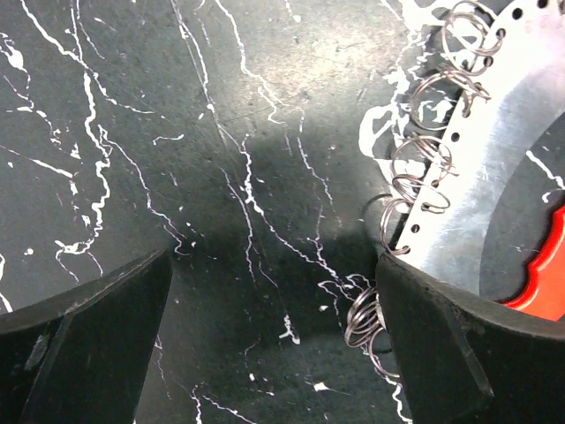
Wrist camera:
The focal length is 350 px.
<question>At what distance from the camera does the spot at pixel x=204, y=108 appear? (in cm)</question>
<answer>14.0 centimeters.</answer>
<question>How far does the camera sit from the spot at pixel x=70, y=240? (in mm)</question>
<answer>154 millimeters.</answer>
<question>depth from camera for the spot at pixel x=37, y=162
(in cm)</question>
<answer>14.6 centimeters.</answer>
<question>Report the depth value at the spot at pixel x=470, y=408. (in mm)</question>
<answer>77 millimeters.</answer>
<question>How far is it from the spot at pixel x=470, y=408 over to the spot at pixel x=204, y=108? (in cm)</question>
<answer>13.0 centimeters.</answer>
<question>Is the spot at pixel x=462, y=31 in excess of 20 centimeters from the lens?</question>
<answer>No.</answer>
